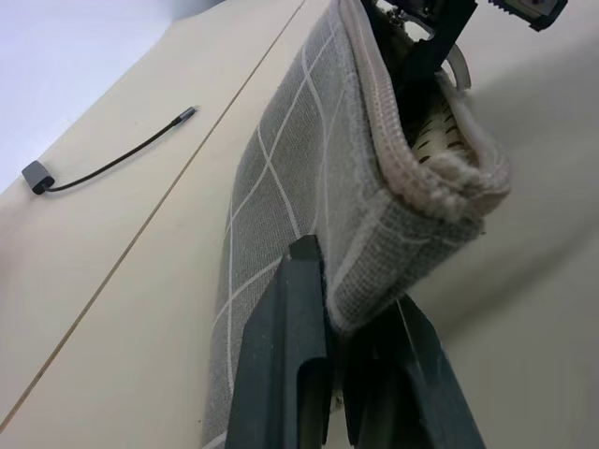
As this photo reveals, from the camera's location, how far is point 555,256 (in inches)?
5.32

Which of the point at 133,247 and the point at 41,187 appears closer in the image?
the point at 133,247

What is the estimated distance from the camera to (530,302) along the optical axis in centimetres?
12.8

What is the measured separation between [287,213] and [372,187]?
2.53 inches

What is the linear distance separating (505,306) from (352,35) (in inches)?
4.15

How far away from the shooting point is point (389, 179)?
5.7 cm

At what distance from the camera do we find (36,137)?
0.51 m

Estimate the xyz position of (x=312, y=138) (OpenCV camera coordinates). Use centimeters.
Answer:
(0.4, -2.7, 11.2)

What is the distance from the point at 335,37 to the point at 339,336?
77 millimetres

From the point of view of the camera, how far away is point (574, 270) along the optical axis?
5.07 inches

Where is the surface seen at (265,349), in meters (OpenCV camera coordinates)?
(-0.005, 0.020, 0.059)

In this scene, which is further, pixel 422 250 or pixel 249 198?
pixel 249 198

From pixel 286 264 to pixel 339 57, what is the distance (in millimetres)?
52

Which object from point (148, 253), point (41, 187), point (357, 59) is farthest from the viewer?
point (41, 187)

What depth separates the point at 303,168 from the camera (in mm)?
116

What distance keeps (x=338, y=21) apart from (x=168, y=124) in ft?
1.01

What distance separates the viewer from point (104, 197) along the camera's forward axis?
32.8cm

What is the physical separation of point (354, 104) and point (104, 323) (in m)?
0.21

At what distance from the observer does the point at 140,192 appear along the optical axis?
0.994 ft

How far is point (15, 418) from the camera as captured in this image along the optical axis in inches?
8.00

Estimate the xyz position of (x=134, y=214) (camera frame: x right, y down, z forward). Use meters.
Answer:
(-0.126, -0.009, 0.285)

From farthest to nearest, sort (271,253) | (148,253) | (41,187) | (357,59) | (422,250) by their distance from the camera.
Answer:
(41,187), (148,253), (271,253), (357,59), (422,250)
